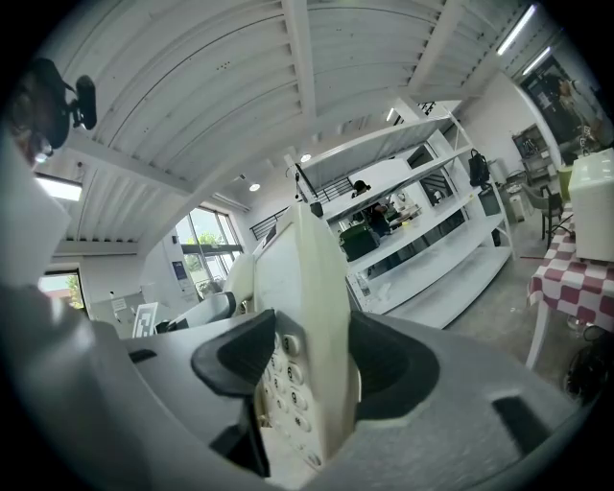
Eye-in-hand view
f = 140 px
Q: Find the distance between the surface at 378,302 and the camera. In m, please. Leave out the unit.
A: 1.031
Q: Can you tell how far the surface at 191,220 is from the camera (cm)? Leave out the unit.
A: 443.0
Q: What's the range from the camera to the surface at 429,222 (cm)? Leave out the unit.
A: 95.0
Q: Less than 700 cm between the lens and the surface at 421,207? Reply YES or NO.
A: YES
